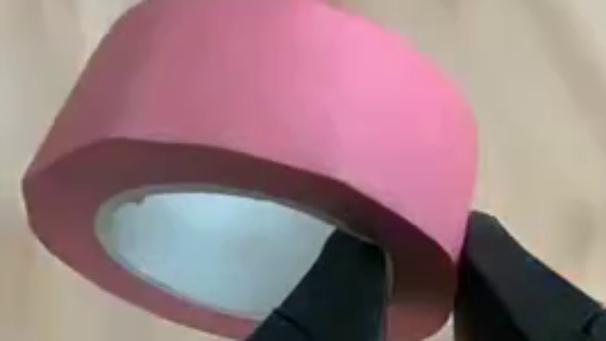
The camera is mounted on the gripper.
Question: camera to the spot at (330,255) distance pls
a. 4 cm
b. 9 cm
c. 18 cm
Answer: b

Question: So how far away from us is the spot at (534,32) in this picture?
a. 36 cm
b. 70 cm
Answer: a

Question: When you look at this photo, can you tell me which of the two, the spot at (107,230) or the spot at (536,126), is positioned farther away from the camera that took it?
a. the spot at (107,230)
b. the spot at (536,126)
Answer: b

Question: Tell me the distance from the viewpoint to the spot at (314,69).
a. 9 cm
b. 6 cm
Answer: a

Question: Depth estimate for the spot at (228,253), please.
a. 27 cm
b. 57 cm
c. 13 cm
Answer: c

